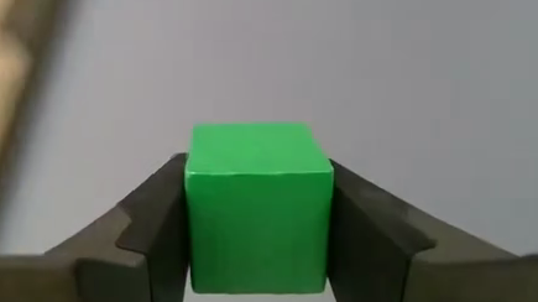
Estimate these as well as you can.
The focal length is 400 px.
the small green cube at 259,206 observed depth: 8 cm
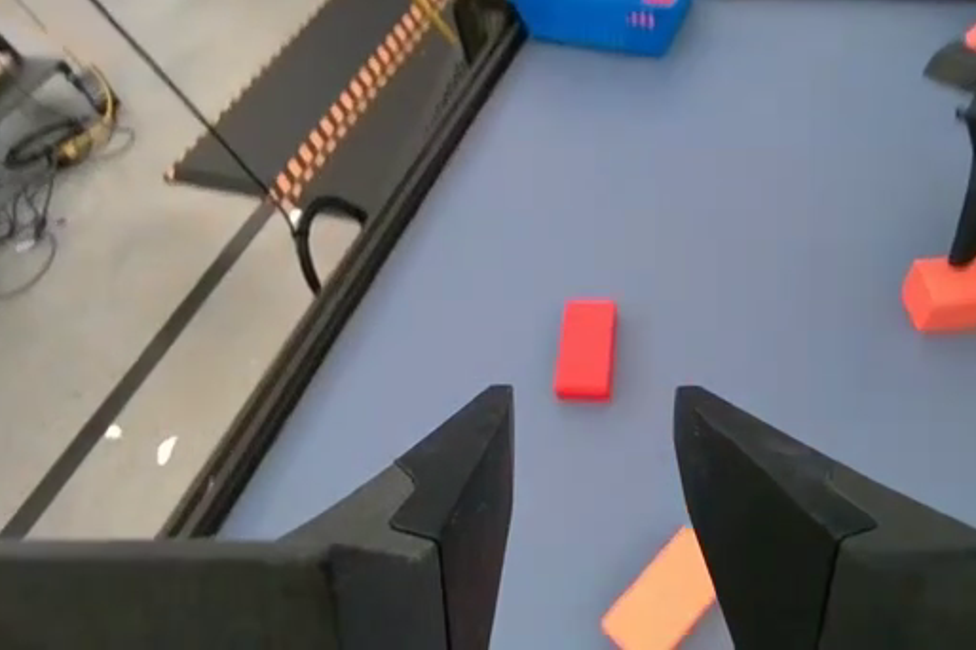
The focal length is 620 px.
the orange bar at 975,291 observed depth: 32 cm
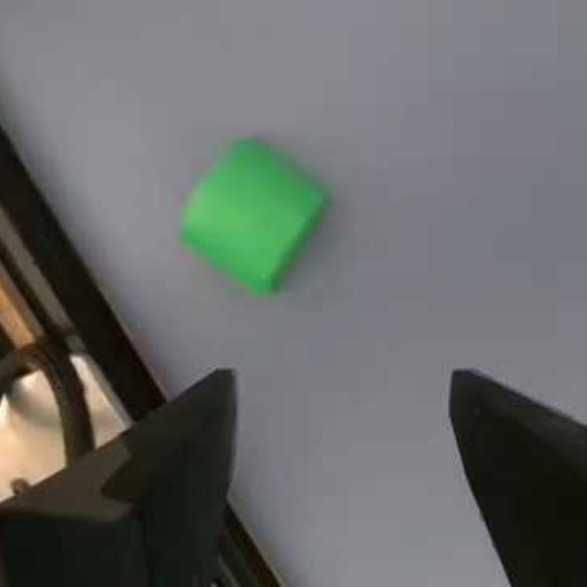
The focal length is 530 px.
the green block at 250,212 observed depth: 15 cm
